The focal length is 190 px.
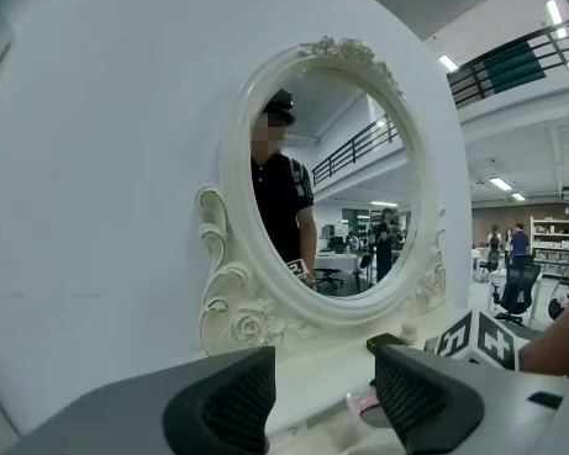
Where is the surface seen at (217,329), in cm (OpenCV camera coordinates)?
(-11.7, 16.5, 28.4)

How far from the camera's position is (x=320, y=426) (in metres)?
0.217

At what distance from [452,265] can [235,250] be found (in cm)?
70.9

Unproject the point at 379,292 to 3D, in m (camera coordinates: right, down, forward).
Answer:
(0.225, 0.155, 0.389)

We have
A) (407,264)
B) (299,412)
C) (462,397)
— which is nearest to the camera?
(462,397)

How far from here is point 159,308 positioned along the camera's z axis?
297 millimetres

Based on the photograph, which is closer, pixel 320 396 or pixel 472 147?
pixel 320 396

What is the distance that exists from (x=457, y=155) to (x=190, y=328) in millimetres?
1051

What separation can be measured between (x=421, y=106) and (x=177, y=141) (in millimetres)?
735

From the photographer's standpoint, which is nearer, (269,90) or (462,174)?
(269,90)

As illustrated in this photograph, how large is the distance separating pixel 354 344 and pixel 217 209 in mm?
387

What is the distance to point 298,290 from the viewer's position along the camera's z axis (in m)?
0.316

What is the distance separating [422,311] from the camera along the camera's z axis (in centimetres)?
40.9

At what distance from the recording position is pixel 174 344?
11.50 inches

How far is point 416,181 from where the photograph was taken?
46.5 cm

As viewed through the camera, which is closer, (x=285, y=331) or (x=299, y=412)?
(x=299, y=412)

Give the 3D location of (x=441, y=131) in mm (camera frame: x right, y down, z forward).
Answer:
(574, -404, 538)

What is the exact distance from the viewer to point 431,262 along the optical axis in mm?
424

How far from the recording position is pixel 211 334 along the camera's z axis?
0.281 meters

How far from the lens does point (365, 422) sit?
0.143 meters

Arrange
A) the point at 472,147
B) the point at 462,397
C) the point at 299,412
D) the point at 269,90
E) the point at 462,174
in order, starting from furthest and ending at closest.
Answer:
the point at 472,147
the point at 462,174
the point at 269,90
the point at 299,412
the point at 462,397

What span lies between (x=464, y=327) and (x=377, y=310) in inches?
10.36

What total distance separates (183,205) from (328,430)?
46.6 cm
